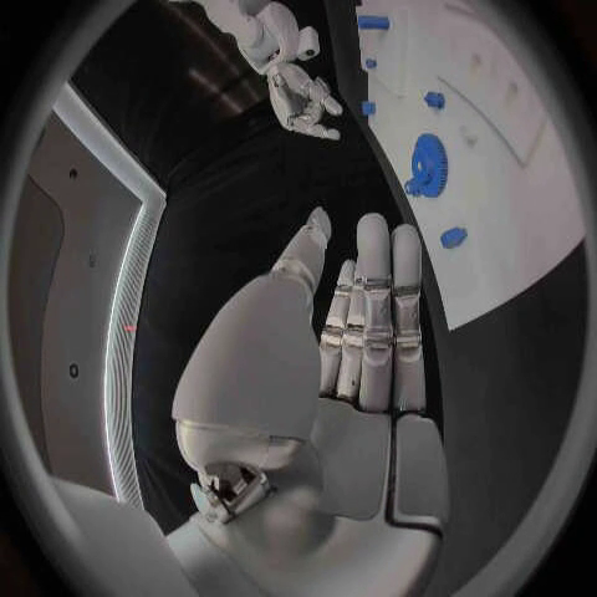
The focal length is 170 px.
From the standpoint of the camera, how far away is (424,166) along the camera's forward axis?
14.2 cm

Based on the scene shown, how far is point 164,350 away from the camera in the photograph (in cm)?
77.6
